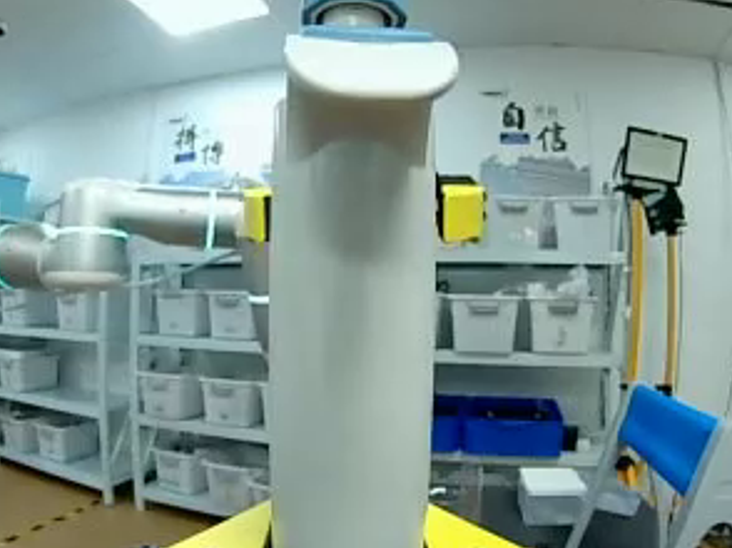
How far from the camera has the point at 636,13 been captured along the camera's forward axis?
2.207 metres

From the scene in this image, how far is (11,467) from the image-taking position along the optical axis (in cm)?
278.4

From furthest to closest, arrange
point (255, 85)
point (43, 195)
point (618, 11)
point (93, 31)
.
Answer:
point (43, 195) > point (255, 85) > point (93, 31) > point (618, 11)

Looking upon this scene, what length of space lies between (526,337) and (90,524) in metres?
2.291

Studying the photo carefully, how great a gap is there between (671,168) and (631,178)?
203 millimetres

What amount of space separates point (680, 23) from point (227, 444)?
3355mm

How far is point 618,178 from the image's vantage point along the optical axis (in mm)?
1860

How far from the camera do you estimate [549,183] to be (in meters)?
2.617

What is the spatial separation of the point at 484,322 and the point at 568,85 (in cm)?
152.5

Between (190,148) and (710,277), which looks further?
(190,148)

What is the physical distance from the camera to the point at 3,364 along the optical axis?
2.809 metres

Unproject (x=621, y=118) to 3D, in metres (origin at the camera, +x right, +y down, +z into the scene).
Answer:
(1.394, -0.872, 2.556)

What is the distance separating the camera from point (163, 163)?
3.198m

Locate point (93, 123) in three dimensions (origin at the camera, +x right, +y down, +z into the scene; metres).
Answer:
(-1.998, -1.153, 3.415)

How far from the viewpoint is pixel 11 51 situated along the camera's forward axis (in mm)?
2528

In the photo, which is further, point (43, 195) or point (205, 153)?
point (43, 195)

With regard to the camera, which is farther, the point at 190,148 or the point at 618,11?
the point at 190,148

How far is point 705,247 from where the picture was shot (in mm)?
2374

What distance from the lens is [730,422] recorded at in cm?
31.5

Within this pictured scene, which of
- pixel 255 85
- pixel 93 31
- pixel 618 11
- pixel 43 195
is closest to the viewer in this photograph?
pixel 618 11

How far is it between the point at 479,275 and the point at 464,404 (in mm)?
643

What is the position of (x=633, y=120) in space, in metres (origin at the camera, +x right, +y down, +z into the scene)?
(1.464, -0.862, 2.539)

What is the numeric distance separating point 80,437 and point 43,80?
2442mm
